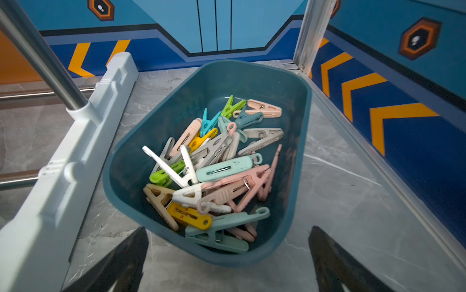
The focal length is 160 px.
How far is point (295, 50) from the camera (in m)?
0.455
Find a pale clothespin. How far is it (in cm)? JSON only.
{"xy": [269, 135], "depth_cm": 23.3}
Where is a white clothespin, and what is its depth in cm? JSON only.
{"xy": [190, 172], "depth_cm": 18.2}
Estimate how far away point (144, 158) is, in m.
0.184
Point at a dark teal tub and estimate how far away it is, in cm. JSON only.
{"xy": [220, 79], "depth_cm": 28.7}
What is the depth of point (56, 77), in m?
0.177
